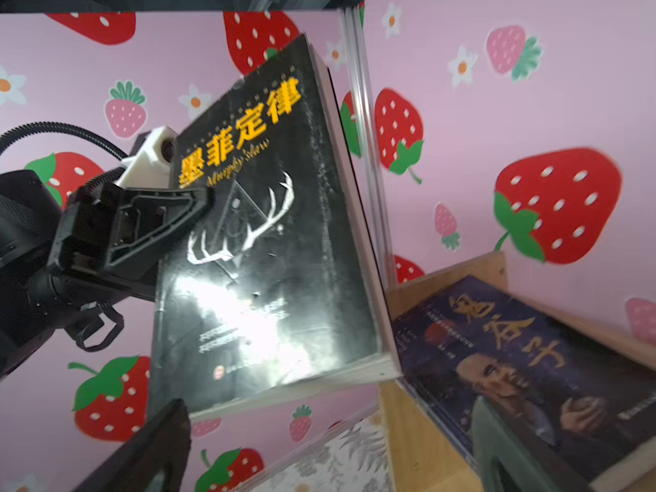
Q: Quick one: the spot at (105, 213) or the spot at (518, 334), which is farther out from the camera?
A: spot at (518, 334)
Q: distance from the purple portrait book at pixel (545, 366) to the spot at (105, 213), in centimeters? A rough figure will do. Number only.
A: 35
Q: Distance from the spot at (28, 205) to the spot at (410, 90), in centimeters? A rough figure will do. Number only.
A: 65
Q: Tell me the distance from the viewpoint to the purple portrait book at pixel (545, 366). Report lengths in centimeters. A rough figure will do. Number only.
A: 25
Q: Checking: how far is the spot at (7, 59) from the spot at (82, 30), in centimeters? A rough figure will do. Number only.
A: 12
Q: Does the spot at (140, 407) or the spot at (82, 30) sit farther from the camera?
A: spot at (140, 407)
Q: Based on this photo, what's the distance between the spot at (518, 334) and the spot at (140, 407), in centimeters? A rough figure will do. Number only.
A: 71
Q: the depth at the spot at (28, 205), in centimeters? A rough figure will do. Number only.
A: 26
